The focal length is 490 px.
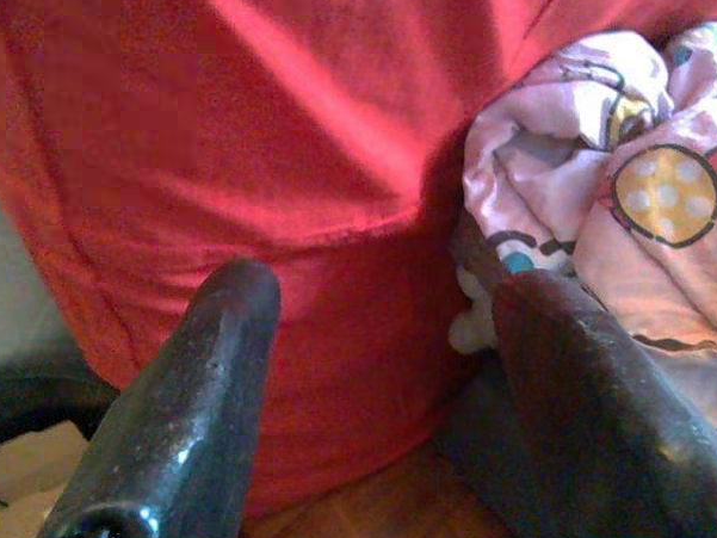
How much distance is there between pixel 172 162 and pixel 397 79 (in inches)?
4.65

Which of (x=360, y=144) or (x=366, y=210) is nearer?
(x=360, y=144)

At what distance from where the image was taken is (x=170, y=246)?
25.1 centimetres

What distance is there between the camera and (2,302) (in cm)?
38.6

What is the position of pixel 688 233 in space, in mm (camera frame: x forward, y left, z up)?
(305, -209, 23)

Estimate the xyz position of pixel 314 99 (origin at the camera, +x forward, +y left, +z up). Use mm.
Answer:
(210, 20, 74)

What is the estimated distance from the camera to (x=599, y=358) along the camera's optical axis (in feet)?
0.224

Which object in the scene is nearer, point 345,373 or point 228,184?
point 228,184

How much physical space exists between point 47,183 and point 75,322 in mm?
134

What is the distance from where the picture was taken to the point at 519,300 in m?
0.094

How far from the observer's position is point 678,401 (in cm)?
6.1

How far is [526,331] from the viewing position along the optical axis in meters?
0.090

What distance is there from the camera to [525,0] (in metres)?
0.263

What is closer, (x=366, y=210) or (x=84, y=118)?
(x=84, y=118)

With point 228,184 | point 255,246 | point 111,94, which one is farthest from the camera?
point 255,246

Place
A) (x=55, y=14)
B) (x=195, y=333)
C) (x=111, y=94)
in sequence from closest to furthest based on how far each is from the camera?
(x=195, y=333)
(x=55, y=14)
(x=111, y=94)

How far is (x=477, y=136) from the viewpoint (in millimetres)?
368

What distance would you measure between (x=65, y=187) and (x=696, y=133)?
374mm

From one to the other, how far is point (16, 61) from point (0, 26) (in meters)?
0.012

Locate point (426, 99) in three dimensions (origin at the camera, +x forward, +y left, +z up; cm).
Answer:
(28.1, -3.9, 9.9)

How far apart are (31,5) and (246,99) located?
74 millimetres

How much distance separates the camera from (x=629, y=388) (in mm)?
63

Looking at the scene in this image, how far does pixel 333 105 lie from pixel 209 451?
0.191m
